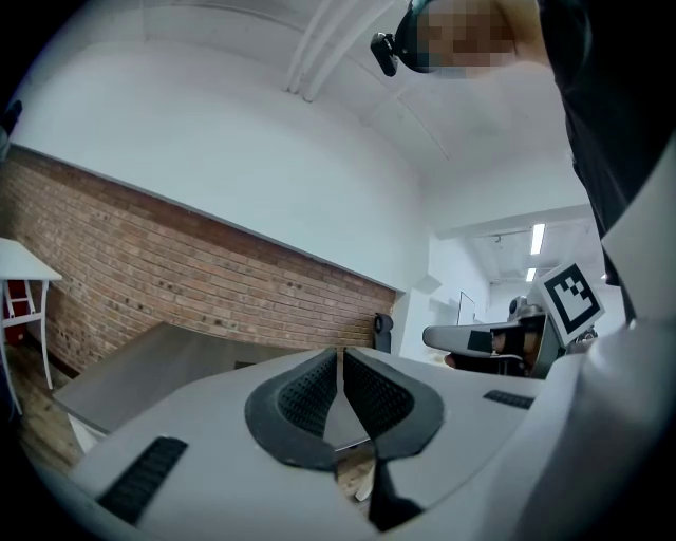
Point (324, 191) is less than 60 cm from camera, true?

no

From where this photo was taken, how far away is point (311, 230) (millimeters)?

1024

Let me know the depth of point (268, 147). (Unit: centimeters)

87.5

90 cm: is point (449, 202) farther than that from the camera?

yes

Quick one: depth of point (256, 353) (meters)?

0.765

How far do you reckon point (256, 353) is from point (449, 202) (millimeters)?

2274

